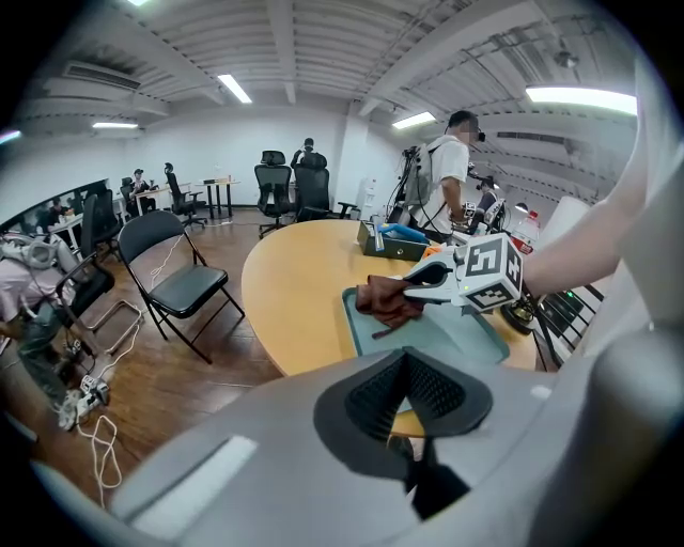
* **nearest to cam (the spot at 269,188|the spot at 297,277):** the spot at 297,277
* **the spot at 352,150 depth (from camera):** 320 cm
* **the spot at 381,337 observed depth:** 26 cm
